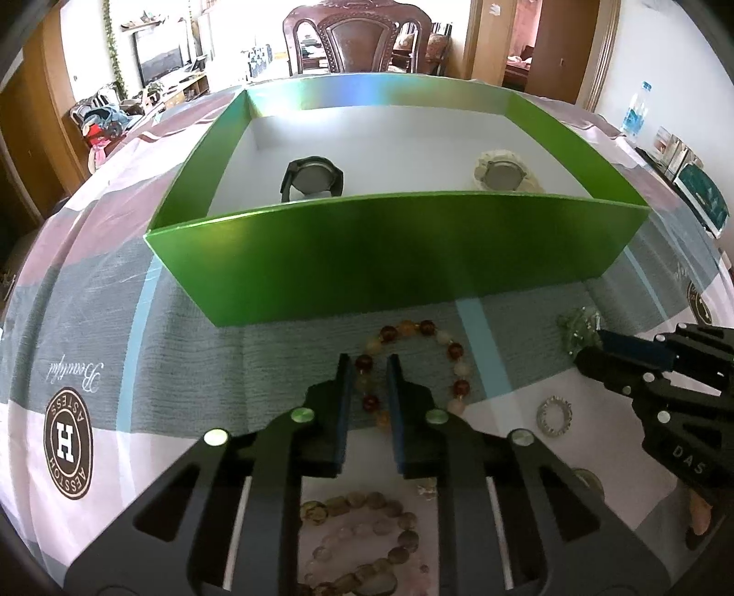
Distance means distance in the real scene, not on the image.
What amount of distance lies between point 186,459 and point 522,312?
173 mm

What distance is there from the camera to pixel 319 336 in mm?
140

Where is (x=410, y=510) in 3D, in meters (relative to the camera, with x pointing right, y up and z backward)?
(0.018, -0.093, -0.092)

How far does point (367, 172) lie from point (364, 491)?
0.722 ft

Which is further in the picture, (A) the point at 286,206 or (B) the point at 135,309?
(B) the point at 135,309

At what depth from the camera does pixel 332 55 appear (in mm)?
630

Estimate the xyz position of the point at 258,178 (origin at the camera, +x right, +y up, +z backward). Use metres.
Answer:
(-0.094, 0.097, -0.217)

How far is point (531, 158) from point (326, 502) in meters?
0.315

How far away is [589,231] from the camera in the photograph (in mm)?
117

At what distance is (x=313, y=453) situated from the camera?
2.58 inches

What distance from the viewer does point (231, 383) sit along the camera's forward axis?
0.403ft

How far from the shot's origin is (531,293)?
157mm

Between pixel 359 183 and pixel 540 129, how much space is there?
0.606ft

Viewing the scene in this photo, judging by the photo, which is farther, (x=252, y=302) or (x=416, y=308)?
(x=416, y=308)

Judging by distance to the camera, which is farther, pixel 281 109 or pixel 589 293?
pixel 281 109

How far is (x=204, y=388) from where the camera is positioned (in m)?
0.120

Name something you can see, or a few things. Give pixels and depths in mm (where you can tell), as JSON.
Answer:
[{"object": "silver ring bracelet", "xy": [554, 416]}, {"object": "clear green glass ornament", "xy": [578, 328]}, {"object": "pale brown bead bracelet", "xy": [362, 527]}, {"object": "cream watch", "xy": [504, 176], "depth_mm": 192}, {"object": "black watch", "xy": [312, 176], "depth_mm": 186}, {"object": "green box", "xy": [390, 247], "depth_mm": 108}]

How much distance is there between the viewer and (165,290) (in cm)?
15.2
